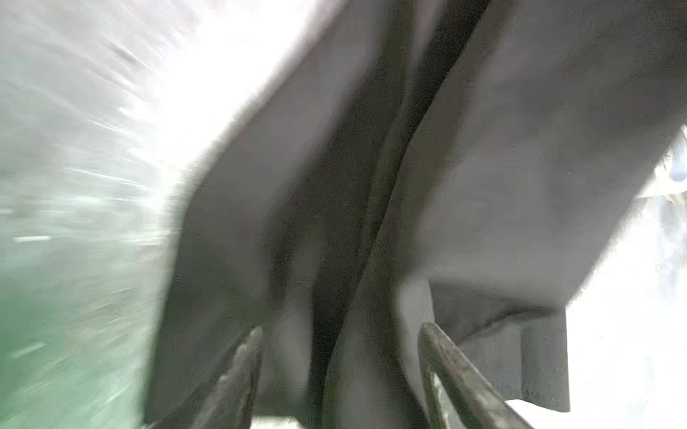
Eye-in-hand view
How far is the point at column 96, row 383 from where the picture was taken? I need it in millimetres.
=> 146
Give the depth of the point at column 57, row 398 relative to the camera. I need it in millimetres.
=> 141
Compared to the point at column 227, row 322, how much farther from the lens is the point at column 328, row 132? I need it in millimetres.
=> 29
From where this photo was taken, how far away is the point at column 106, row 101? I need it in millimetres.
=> 161
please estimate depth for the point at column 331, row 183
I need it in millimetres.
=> 190
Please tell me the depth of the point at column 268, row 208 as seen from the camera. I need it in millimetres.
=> 178
